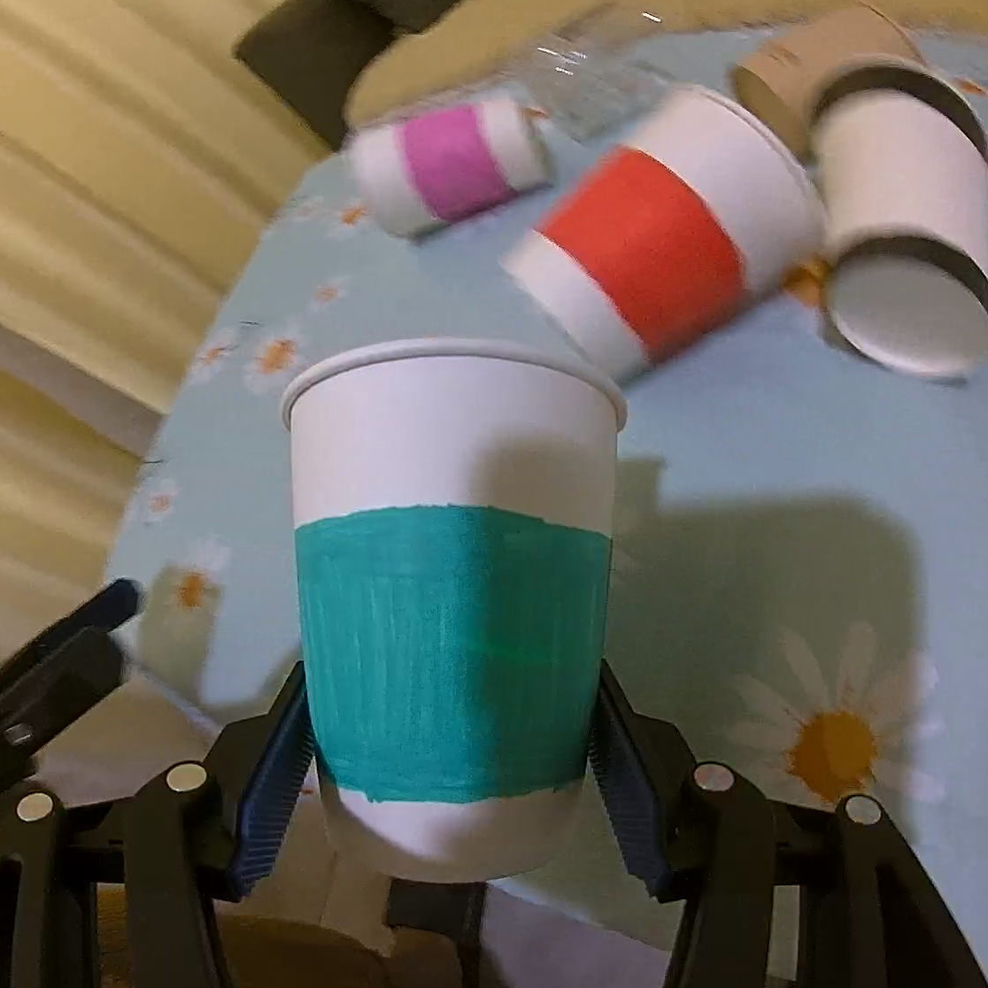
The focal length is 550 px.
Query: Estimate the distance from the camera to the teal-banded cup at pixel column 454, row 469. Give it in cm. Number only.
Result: 8.2
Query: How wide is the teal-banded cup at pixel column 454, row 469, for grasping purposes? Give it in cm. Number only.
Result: 5.5
